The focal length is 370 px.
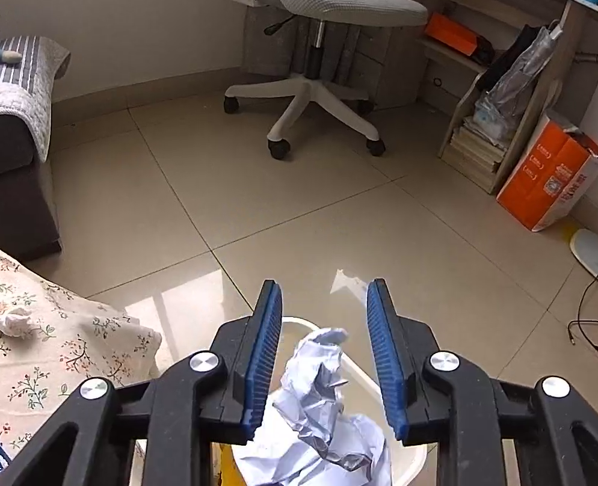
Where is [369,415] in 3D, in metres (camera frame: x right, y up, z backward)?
(0.073, -0.189, -0.368)

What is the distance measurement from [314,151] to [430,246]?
1.529 feet

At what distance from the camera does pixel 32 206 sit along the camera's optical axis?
59.2cm

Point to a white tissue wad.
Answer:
(12, 319)

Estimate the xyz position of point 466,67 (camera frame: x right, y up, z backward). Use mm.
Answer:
(622, 646, -1169)

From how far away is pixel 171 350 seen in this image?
625mm

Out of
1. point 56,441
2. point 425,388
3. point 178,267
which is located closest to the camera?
point 56,441

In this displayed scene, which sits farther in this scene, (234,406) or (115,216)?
(115,216)

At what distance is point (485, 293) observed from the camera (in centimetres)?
81.1

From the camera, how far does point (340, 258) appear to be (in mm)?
840

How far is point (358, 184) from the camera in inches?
40.87

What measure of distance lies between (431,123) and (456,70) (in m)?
0.272

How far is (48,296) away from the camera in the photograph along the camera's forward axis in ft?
1.262

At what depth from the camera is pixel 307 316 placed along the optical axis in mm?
718

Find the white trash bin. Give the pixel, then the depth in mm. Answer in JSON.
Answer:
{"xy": [411, 462], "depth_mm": 303}

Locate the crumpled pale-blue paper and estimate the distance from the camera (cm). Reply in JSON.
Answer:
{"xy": [317, 429], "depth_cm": 10.3}

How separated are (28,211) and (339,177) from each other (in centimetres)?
81.2

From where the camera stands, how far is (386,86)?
136.6cm

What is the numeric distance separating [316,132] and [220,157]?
354 millimetres
